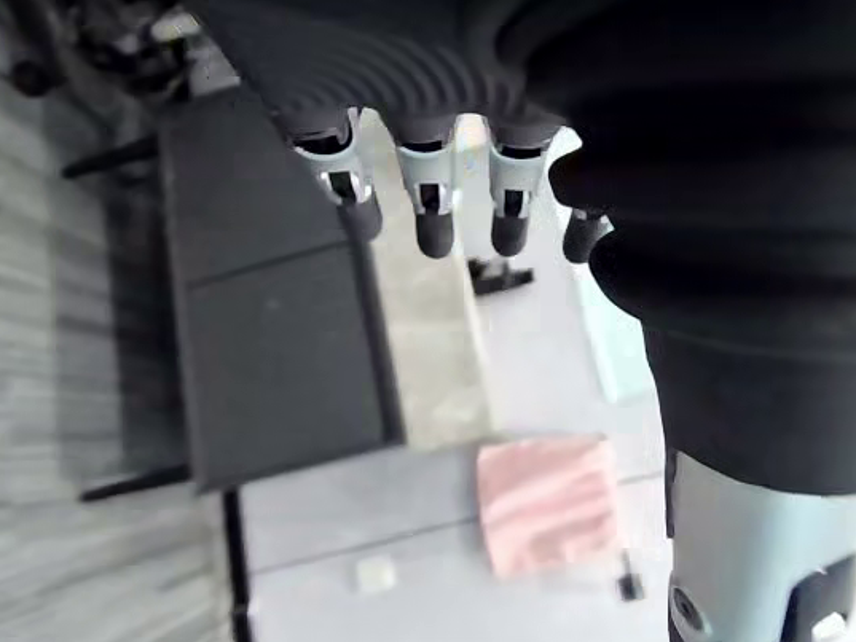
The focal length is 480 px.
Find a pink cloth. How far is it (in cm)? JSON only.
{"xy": [547, 504], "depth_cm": 112.7}
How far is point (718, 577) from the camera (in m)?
0.120
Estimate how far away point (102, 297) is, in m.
1.025
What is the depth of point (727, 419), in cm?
8.6
